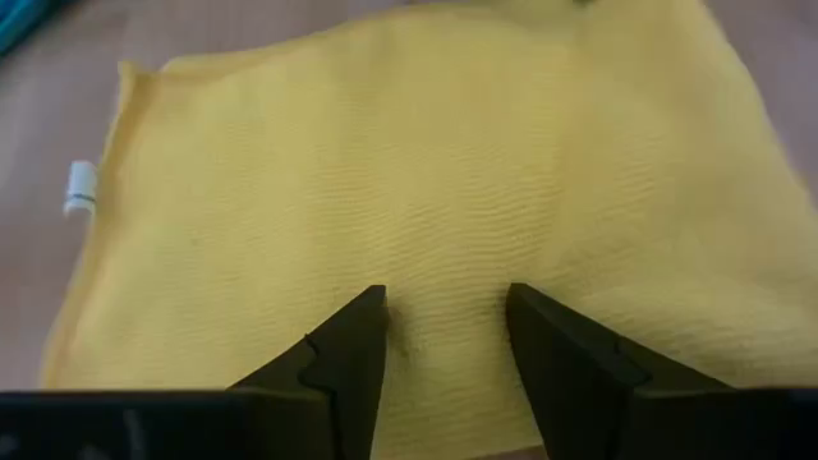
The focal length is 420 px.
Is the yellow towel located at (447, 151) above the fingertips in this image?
Yes
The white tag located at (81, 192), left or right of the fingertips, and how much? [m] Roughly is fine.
Left 0.13 m
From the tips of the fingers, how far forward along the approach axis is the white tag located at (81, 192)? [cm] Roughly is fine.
Roughly 4 cm
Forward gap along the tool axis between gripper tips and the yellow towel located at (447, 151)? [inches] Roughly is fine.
Roughly 1 in
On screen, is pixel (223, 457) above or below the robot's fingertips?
Below
